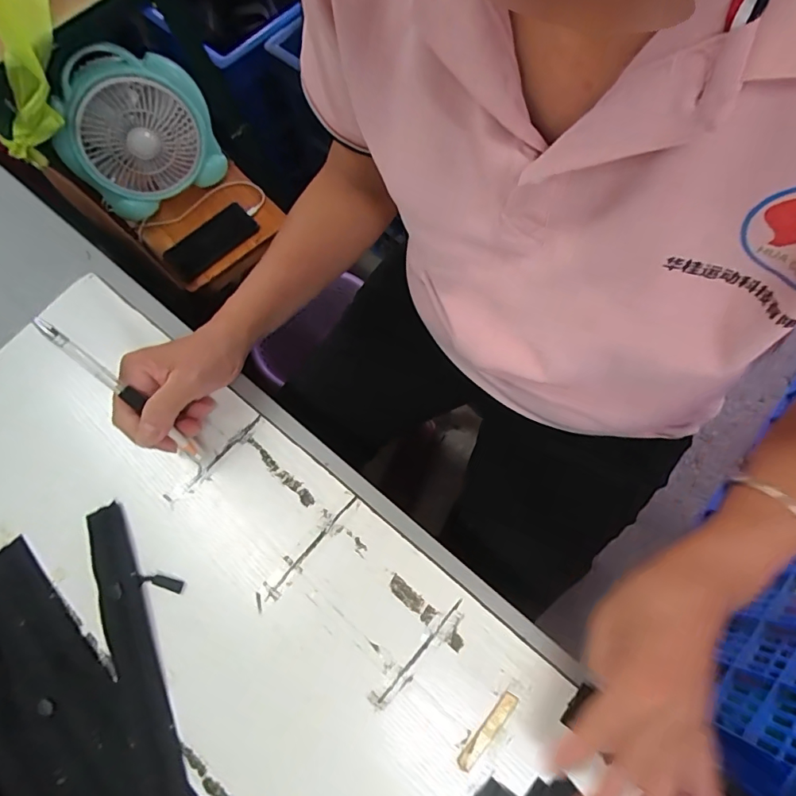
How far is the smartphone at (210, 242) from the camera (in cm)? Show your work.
Edge pixels: (173, 270), (248, 214)
Real span across the view ≈ 17.0 cm
Apparent span = √((248 − 173)² + (270 − 214)²) = 94 px
Focal length ≈ 480 px
Depth = focal length × real span / apparent span = 480 × 17.0 / 94 = 86.8 cm
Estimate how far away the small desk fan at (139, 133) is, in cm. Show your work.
Edge pixels: (127, 50), (127, 221)
Real span across the view ≈ 28.8 cm
Apparent span = 221 − 50 = 171 px
Depth = focal length × real span / apparent span = 480 × 28.8 / 171 = 80.8 cm
